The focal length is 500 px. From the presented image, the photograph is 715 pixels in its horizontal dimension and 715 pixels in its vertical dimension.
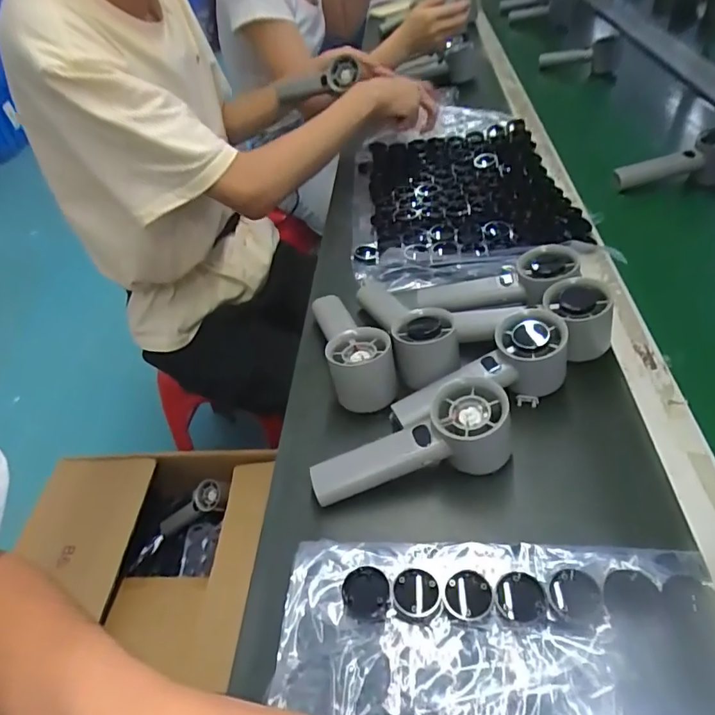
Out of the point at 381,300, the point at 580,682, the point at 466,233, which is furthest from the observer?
the point at 466,233

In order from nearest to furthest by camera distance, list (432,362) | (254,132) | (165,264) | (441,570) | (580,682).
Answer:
(580,682) < (441,570) < (432,362) < (165,264) < (254,132)

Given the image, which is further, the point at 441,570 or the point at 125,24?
the point at 125,24

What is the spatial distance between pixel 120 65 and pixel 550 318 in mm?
557

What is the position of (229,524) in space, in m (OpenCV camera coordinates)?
(-0.239, 0.311, 0.934)

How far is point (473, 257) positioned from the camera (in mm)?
559

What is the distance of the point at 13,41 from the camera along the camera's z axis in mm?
551

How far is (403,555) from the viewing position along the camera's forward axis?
344 mm

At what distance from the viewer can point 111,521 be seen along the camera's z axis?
3.109 feet

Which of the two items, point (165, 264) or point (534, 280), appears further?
point (165, 264)

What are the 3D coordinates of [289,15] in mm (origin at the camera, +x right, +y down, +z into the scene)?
(-132, -663, 971)

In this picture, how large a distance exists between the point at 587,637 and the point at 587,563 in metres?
0.05

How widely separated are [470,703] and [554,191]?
61.4 cm

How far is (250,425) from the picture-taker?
137.5 centimetres

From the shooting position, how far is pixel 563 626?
0.29 meters

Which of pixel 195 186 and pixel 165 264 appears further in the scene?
pixel 165 264

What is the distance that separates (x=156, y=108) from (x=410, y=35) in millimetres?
636

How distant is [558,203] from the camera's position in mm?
655

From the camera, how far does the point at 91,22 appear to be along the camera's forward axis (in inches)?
22.63

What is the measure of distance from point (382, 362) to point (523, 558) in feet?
0.58

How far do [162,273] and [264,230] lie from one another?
0.786 ft

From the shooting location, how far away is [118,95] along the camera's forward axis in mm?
589

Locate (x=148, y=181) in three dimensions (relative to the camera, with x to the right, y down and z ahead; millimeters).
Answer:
(-262, -220, 628)
